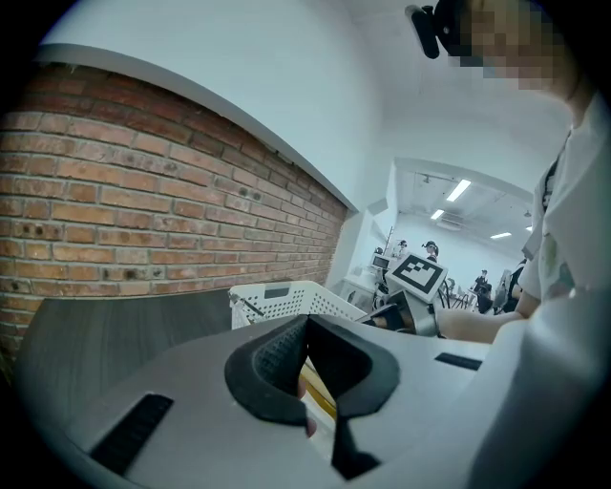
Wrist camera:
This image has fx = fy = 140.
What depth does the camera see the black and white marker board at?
0.148 m.
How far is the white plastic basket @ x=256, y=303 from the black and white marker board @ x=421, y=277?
About 0.325 m, straight-line.
